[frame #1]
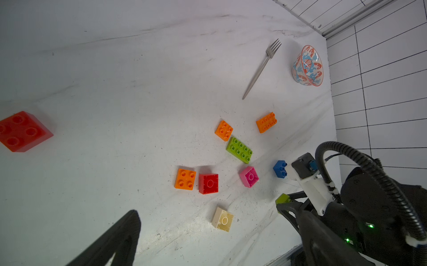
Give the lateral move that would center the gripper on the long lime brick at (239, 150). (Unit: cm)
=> That's 4.2cm to the right.
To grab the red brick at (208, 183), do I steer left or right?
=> Left, I think.
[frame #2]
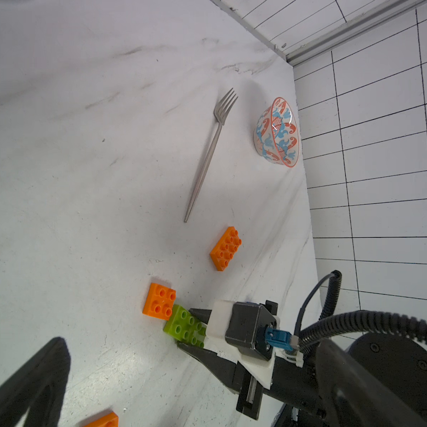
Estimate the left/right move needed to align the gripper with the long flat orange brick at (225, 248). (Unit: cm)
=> For the long flat orange brick at (225, 248): 4.7cm to the right.
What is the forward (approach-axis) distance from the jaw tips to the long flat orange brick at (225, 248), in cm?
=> About 23.2cm, forward only.
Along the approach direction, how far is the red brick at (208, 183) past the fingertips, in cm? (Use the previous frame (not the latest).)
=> Looks like 15.0cm.
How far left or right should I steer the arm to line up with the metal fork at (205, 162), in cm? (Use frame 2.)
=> Best guess: 1.6cm to the right.
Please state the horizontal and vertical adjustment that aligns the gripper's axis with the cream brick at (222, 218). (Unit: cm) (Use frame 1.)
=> It needs 0.4cm to the right and 17.7cm down.
